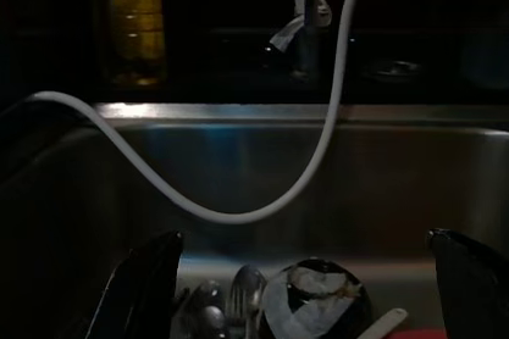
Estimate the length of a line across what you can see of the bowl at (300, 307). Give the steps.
Physical span ≈ 11.5 cm
Edges: (260, 307), (371, 307)
Span in pixels = 371 - 260 = 111 px
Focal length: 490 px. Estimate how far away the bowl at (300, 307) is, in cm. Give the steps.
Depth = focal length × physical span / span in pixels = 490 × 11.5 / 111 = 50.8 cm
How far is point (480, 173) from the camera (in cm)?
53.4
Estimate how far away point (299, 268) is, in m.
0.520
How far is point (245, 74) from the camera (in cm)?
59.6
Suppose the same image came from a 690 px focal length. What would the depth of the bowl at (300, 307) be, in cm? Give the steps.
Depth = focal length × physical span / span in pixels = 690 × 11.5 / 111 = 71.5 cm
